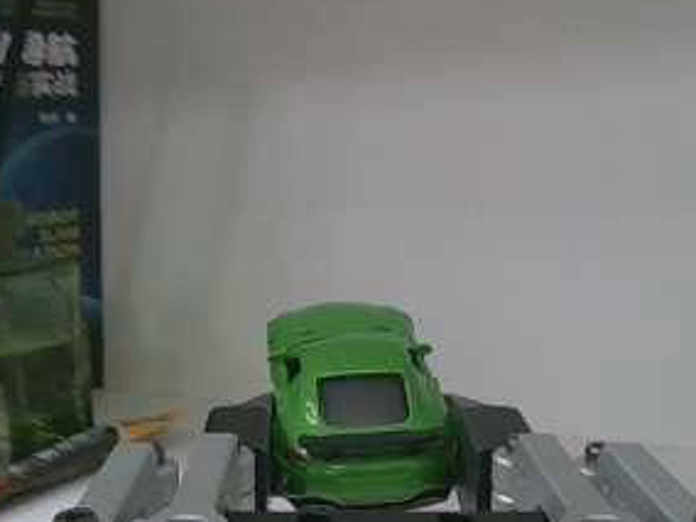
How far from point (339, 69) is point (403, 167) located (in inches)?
2.22

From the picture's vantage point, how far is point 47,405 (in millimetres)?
419

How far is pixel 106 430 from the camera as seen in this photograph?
0.426 meters

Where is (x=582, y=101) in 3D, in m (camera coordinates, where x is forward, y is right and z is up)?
(0.394, 0.096, 0.066)

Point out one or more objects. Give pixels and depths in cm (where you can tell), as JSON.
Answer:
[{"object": "green diffuser bottle", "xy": [1, 349], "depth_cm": 40.1}, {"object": "tiny green toy car", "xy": [356, 395]}]

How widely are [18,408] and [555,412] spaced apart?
23.1cm

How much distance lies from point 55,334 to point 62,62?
164 mm

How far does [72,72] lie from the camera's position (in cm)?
51.1

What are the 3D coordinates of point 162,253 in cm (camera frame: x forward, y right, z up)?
(52.4, -10.2, 0.4)

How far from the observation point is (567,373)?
0.416 m

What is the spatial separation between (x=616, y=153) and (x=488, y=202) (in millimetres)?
59

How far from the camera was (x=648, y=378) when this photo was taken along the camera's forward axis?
398 millimetres

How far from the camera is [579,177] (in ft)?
1.312

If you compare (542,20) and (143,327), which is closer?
(542,20)

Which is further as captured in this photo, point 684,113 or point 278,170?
point 278,170

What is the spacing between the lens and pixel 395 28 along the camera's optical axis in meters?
0.432

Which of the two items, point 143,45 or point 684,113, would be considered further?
point 143,45

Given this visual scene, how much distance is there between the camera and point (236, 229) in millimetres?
496
